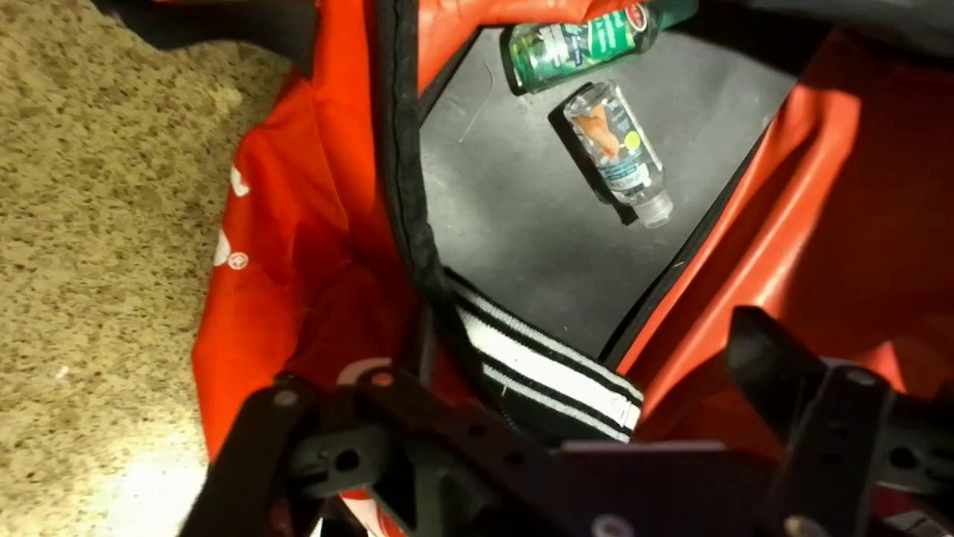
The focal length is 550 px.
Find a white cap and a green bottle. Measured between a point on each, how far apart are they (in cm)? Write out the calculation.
White cap: at (654, 211), depth ~ 35.1 cm
Green bottle: at (554, 51), depth ~ 30.5 cm
Gap in the image plane ~ 11.0 cm
Depth gap = 35.1 - 30.5 = 4.6 cm
Total distance = sqrt(gap in the image plane**2 + depth gap**2) = sqrt(11.0**2 + 4.6**2) = 11.9 cm
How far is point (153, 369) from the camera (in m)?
0.312
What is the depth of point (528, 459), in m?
0.085
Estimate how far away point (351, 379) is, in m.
0.119
